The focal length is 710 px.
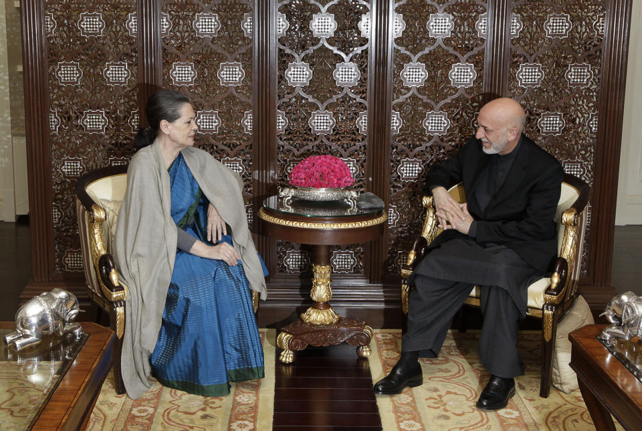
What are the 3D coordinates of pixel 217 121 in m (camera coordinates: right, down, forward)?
(-0.69, -0.63, 4.76)

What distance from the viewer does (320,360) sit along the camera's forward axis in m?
4.39

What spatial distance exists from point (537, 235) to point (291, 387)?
5.27 feet

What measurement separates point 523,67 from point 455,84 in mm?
458

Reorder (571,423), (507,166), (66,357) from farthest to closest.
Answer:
(507,166) > (571,423) > (66,357)

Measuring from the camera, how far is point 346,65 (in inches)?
185

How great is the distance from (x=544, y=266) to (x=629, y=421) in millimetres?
1545

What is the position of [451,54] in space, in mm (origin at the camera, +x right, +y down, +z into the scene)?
(858, -1061, 4711)

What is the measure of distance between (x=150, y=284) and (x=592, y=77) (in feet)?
10.3

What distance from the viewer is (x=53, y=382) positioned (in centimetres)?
256

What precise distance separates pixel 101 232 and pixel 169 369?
831mm

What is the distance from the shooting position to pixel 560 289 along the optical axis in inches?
148

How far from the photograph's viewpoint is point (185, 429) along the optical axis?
346 cm

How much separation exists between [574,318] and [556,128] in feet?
4.43

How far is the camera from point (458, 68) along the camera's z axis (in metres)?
4.72

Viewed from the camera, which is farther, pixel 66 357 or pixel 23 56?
pixel 23 56

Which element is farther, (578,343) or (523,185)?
(523,185)

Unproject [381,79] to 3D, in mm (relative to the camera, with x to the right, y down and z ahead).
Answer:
(399, -897, 4707)

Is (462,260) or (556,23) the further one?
(556,23)

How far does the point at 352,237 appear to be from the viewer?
4.09m

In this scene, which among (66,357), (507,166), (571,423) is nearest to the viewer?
(66,357)

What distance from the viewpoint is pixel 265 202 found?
433cm

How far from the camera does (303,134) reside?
479 centimetres
